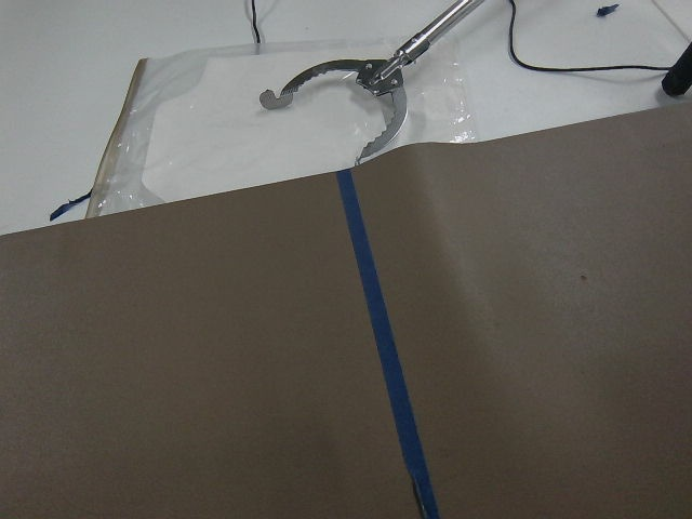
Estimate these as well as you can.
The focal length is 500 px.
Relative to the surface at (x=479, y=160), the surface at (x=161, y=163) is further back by fifteen centimetres.
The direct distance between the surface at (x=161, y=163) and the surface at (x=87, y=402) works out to twenty-eight centimetres.
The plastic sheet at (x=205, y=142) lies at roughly fifty-one centimetres from the camera.
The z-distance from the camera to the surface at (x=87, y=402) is twenty-eight centimetres.
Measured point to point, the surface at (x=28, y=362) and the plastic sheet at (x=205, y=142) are twenty-eight centimetres apart.
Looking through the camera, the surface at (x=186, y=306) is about thirty-one centimetres away.
